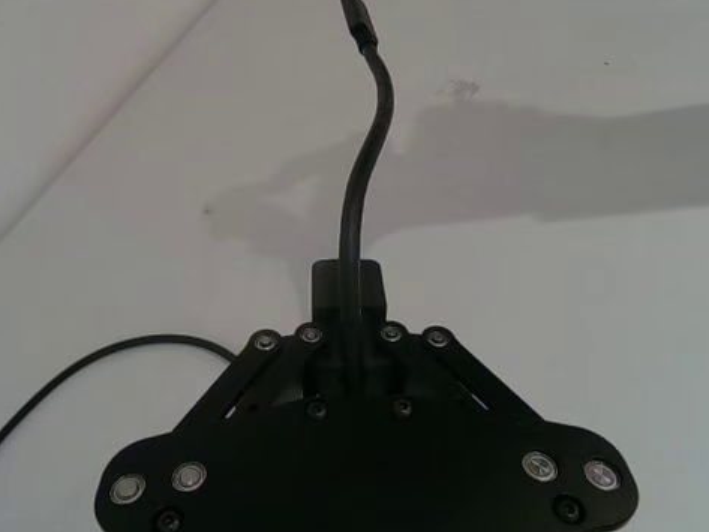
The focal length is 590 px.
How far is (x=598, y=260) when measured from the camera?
12.05 inches

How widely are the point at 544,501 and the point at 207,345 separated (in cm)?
25.5

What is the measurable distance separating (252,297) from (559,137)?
0.206m

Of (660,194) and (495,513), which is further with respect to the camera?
(660,194)

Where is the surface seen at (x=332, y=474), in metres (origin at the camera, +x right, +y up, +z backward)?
(-0.004, -0.035, -0.102)

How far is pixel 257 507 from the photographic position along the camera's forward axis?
0.096 metres

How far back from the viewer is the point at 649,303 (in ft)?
0.949

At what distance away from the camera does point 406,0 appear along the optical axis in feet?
1.540

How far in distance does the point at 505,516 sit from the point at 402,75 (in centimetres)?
36.6

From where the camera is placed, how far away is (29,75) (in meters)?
0.432

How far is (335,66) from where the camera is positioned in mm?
442

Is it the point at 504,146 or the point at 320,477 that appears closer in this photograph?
the point at 320,477

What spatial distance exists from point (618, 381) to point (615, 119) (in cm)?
16.6

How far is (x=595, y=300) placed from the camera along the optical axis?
295 mm

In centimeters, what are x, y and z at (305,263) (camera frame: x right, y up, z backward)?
(-2.9, 0.2, -34.5)

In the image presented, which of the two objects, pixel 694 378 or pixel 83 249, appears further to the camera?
pixel 83 249

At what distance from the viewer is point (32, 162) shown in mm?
447

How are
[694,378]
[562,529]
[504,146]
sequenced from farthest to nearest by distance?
[504,146]
[694,378]
[562,529]

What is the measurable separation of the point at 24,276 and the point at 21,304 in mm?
24

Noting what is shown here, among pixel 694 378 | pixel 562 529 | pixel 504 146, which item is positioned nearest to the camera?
pixel 562 529

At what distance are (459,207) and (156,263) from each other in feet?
0.627

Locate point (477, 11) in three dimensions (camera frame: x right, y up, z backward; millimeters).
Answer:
(93, 193, -442)

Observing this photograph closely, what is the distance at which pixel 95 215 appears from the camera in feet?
1.341
